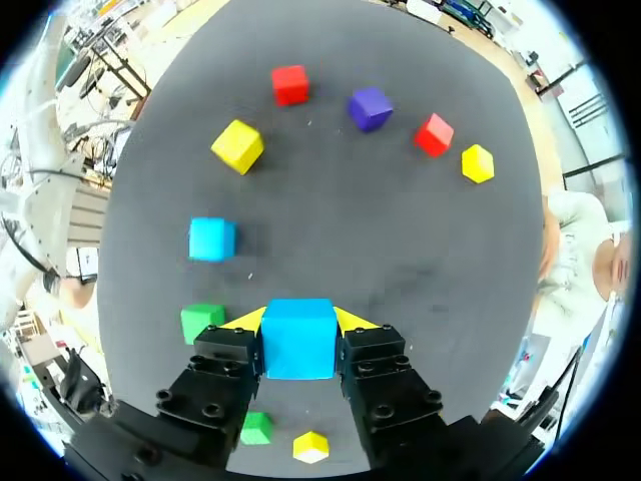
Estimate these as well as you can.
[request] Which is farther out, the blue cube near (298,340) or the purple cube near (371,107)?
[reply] It's the purple cube.
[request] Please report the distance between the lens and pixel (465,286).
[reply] Somewhere near 18.1 cm.
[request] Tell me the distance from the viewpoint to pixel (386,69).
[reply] The depth is 19.6 cm.
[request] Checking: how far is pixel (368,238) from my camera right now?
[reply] Pixel (368,238) sits about 18.3 cm away.
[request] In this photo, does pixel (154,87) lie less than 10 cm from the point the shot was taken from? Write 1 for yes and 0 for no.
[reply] 0
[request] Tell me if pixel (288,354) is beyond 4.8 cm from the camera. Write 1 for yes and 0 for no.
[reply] 1
